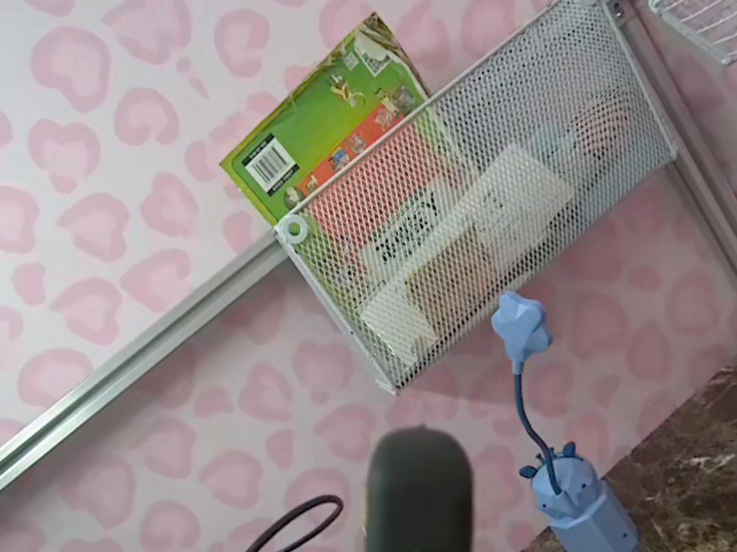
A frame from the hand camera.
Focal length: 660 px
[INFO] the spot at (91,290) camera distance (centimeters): 65
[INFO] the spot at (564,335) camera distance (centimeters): 72
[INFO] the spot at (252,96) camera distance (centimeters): 69
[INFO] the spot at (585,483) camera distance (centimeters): 54
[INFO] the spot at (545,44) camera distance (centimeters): 61
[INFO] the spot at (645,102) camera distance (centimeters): 63
